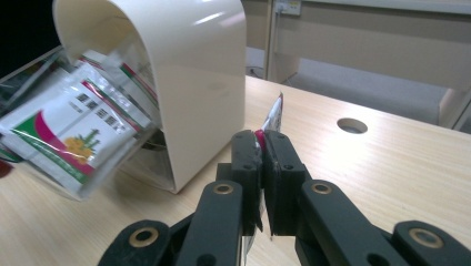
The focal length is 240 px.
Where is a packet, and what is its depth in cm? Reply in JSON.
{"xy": [76, 130], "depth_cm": 17.6}
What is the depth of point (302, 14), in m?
1.439
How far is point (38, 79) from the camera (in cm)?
18.1
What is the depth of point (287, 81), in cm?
198.7
